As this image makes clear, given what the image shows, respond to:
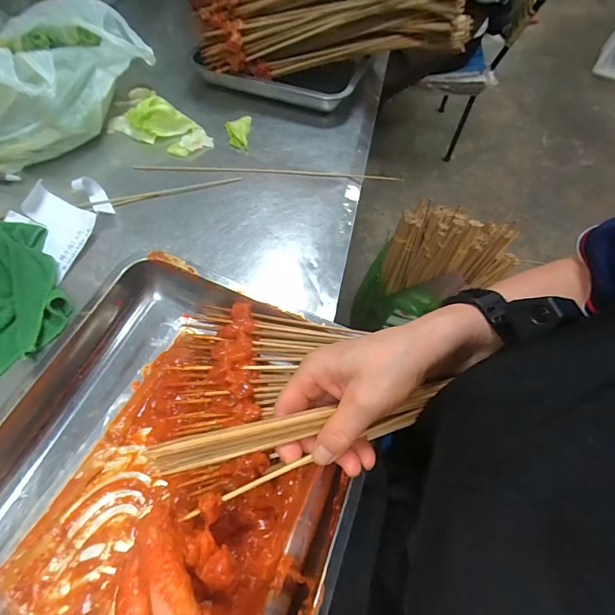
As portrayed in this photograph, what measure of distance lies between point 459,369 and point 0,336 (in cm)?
44.0

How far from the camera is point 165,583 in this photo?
0.661 ft

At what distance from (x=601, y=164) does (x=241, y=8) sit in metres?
1.62

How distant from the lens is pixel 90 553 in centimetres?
28.9

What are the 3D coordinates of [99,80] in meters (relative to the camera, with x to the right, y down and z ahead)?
(-0.314, -0.340, 0.514)

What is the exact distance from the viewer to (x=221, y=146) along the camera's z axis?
1.866 feet

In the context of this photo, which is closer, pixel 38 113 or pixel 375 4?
pixel 38 113

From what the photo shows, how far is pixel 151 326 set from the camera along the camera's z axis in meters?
0.39

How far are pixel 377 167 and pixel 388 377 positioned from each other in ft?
4.41

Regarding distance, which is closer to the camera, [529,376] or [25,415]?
[529,376]

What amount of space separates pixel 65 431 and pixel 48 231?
10.13 inches

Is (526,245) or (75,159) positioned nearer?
(75,159)

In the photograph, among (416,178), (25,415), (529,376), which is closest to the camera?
(529,376)

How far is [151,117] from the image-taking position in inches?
21.34

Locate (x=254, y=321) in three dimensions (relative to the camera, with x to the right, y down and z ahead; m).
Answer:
(-0.055, 0.013, 0.368)

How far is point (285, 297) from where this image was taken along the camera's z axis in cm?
43.1

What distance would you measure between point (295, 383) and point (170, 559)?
0.12m

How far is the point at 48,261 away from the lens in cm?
40.8

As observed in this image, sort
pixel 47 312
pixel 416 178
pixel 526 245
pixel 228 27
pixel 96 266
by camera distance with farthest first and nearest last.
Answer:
pixel 416 178 > pixel 526 245 > pixel 228 27 > pixel 96 266 > pixel 47 312

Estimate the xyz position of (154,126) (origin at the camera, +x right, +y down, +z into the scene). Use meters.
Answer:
(-0.243, -0.285, 0.551)

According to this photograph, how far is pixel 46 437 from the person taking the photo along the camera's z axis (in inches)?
12.72

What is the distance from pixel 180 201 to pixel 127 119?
19.9 centimetres

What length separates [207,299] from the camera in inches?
15.12
